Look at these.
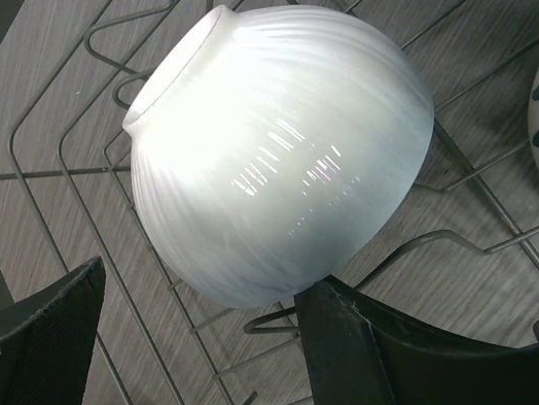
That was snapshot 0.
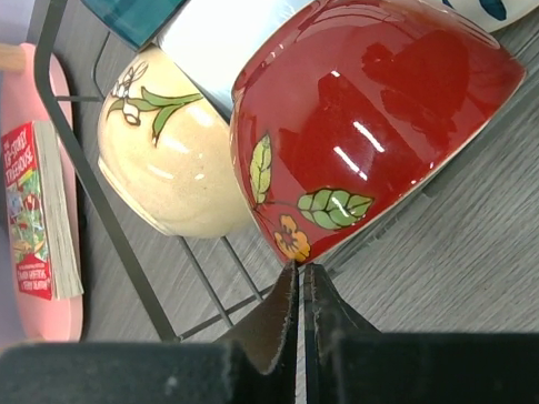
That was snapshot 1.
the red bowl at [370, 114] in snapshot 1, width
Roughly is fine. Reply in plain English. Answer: A grasp on the red bowl at [370, 114] in snapshot 1 requires a jaw opening of about 92 mm.
